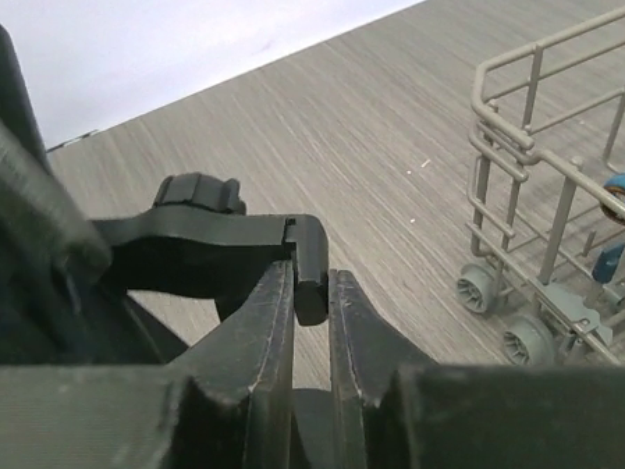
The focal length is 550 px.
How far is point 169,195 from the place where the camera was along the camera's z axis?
0.156 m

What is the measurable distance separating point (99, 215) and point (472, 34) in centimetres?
43.1

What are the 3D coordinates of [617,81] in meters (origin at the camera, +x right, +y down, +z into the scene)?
(0.286, -0.144, 0.499)

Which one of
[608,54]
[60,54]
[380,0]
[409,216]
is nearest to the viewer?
[409,216]

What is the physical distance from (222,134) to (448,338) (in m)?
0.305

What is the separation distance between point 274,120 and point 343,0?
239 millimetres

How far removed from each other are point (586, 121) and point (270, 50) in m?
0.384

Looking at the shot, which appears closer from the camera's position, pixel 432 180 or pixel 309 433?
pixel 309 433

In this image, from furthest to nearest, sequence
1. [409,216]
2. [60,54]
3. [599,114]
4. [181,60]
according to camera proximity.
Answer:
[181,60] → [60,54] → [599,114] → [409,216]

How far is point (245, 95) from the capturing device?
57.5 cm

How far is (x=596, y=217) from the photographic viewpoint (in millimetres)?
398

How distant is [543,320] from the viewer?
0.311m

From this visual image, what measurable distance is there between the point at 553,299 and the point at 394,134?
0.264 metres

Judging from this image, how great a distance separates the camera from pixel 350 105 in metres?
0.536

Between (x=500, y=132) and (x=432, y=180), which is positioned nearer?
(x=500, y=132)

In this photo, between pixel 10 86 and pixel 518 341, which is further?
pixel 518 341

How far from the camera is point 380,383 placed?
74mm

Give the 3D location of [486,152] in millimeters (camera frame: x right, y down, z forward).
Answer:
(86, -41, 266)

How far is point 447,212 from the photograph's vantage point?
0.425 m

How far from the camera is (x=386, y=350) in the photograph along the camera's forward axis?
8.8 cm

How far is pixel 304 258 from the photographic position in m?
0.143

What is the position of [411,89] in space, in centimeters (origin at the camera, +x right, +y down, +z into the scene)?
(9.9, -14.5, 53.8)

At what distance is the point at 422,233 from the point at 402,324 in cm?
8.2
